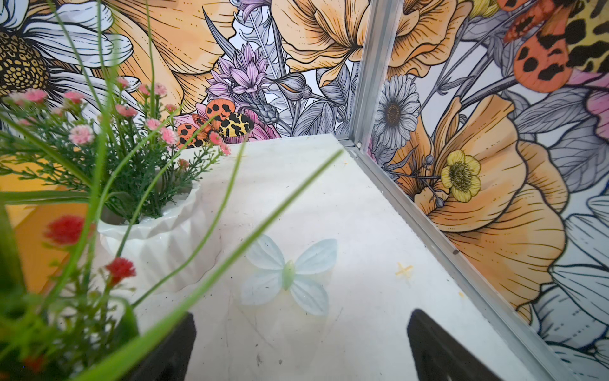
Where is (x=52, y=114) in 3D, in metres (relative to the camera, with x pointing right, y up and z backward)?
(-0.146, 0.047, -0.127)

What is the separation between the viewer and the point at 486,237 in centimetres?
26.7

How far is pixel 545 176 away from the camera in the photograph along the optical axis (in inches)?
8.08

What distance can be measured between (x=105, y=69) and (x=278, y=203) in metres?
0.336

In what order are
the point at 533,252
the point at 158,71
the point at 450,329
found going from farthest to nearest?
1. the point at 158,71
2. the point at 533,252
3. the point at 450,329

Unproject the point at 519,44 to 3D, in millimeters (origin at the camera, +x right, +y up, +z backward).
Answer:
(216, 141, -209)

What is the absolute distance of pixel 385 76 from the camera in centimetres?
39.5

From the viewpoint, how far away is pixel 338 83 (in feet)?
1.444

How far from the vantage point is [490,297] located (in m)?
0.250

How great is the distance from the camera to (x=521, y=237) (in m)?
0.230

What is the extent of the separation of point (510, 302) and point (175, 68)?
0.563 m

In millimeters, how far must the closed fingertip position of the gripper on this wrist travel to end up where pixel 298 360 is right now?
100

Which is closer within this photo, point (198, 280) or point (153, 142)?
point (153, 142)

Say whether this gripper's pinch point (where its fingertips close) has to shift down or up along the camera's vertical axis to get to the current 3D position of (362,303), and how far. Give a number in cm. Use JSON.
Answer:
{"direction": "down", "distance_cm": 4.2}

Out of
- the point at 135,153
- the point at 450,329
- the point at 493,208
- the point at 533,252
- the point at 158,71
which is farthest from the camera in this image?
the point at 158,71

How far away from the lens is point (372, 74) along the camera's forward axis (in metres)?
0.415

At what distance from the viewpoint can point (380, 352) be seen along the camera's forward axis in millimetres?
173

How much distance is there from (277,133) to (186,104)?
7.04 inches

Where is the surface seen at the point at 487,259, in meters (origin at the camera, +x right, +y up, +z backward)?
(0.238, -0.071, -0.268)

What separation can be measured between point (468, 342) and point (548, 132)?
0.194 m

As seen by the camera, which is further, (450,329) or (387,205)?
(387,205)

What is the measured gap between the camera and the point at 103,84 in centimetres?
34.3

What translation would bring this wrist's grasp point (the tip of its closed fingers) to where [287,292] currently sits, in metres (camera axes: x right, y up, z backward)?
(-0.012, -0.035, -0.115)

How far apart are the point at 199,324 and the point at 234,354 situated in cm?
4.1

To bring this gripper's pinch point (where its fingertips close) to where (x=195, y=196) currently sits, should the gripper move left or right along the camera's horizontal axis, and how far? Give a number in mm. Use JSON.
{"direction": "left", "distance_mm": 90}

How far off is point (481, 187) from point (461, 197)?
0.098ft

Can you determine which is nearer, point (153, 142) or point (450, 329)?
point (153, 142)
